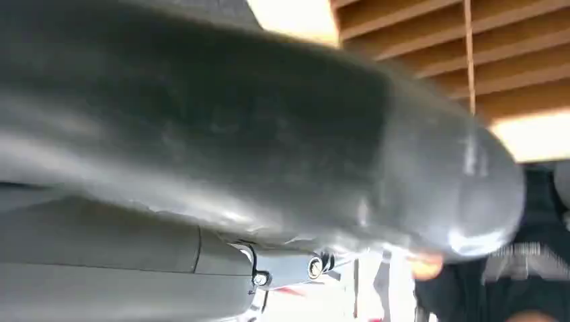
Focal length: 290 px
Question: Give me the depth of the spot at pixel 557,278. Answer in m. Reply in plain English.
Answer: The image puts the spot at pixel 557,278 at a depth of 0.631 m.

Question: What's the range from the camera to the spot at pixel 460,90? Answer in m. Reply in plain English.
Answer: Along the camera's viewing axis, the spot at pixel 460,90 is 0.250 m out.

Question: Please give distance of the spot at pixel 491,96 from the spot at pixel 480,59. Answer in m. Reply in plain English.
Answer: From the spot at pixel 491,96 to the spot at pixel 480,59 it is 0.042 m.

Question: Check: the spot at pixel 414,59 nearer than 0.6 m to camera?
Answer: Yes.

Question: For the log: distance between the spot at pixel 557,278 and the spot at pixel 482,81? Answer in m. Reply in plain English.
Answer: In the real scene, the spot at pixel 557,278 and the spot at pixel 482,81 are separated by 0.664 m, point to point.

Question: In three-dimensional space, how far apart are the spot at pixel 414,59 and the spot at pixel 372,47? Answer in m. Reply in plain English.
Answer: The actual distance between the spot at pixel 414,59 and the spot at pixel 372,47 is close to 0.038 m.

